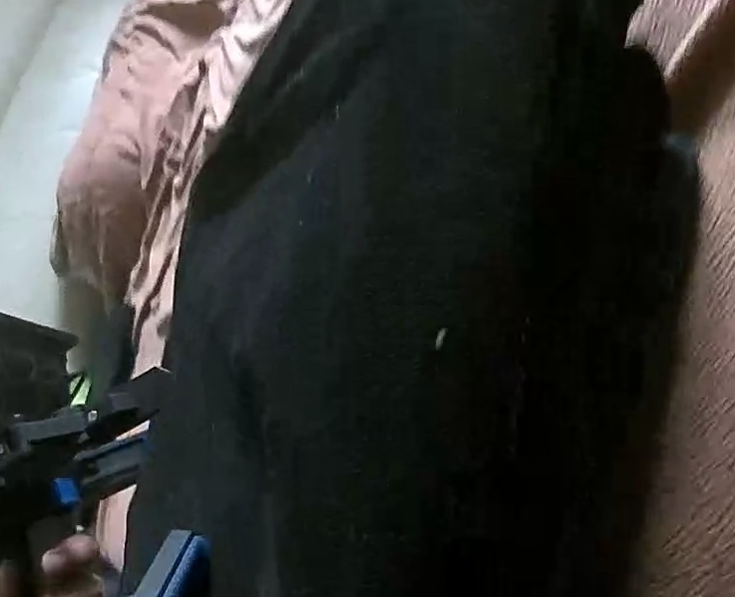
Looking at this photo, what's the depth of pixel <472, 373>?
9.1 centimeters
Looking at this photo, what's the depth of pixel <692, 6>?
13.8 centimeters
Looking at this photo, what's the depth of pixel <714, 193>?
11.8 centimeters
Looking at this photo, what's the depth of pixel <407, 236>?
10.0 centimeters
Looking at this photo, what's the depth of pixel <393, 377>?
9.5 centimeters
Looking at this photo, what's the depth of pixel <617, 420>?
11.6 centimeters
